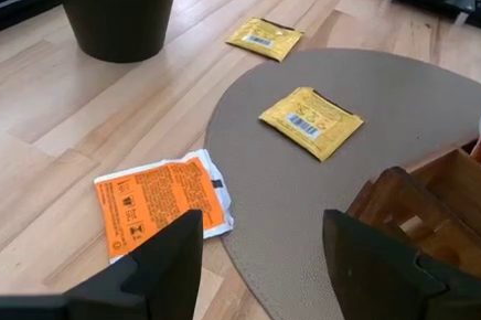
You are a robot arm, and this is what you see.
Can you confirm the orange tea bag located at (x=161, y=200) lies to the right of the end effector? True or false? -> False
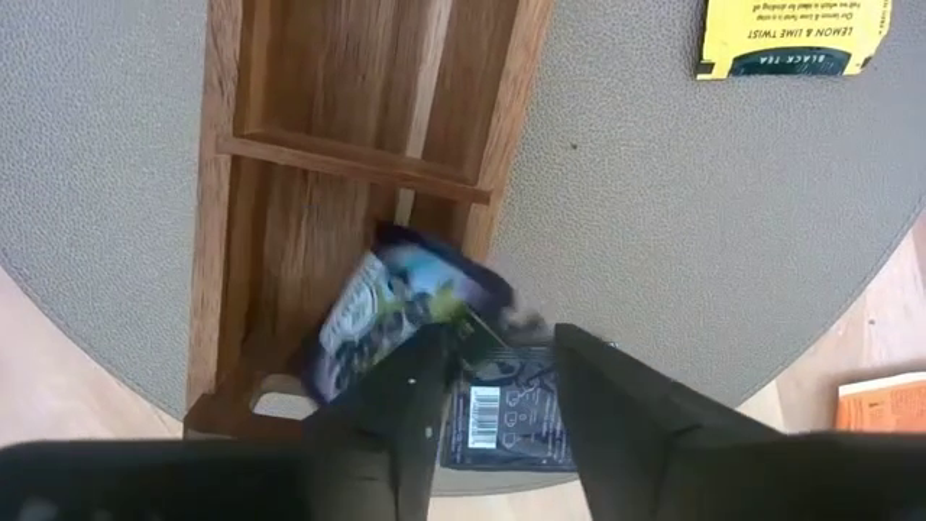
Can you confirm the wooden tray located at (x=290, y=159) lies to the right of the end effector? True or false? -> False
